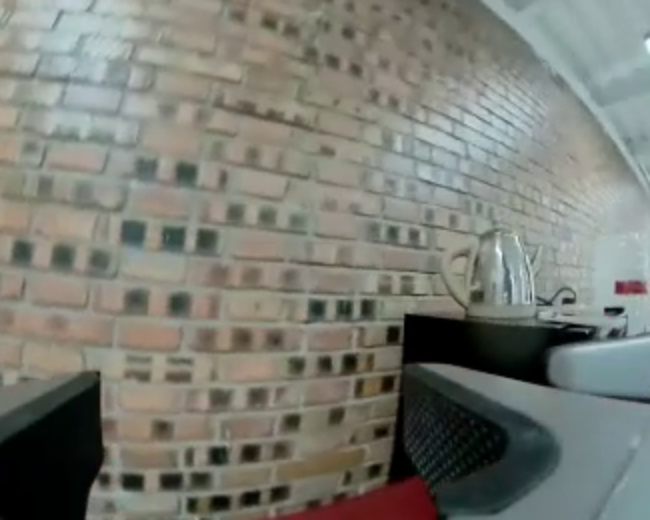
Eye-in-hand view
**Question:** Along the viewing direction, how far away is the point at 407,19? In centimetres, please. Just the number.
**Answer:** 84.8

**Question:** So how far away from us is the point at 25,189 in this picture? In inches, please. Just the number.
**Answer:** 13.6

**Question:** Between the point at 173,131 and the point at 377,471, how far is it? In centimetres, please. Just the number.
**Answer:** 92.1

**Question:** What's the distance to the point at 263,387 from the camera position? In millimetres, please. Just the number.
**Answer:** 568

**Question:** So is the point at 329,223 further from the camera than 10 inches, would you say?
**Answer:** Yes.

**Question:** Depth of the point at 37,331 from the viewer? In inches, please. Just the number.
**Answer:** 14.1

